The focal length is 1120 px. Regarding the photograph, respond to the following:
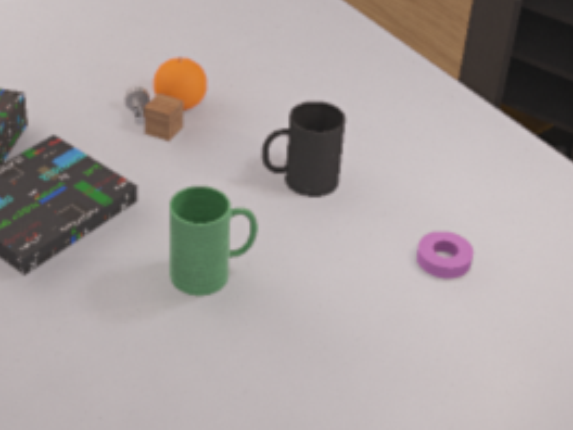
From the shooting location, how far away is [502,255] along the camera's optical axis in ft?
4.798

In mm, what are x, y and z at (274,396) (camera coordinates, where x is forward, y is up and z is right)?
(1260, -200, -15)

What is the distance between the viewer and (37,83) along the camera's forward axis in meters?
1.702

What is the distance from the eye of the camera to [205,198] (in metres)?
1.363

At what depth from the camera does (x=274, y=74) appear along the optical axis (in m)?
1.753

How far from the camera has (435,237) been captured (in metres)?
1.451

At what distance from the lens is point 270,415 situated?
4.065 feet

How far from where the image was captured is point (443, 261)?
1.418 metres

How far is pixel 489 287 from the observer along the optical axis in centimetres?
141.5

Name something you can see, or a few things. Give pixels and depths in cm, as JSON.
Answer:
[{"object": "block", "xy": [163, 118], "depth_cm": 158.2}]

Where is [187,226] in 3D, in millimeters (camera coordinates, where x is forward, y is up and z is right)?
(1302, -14, -115)
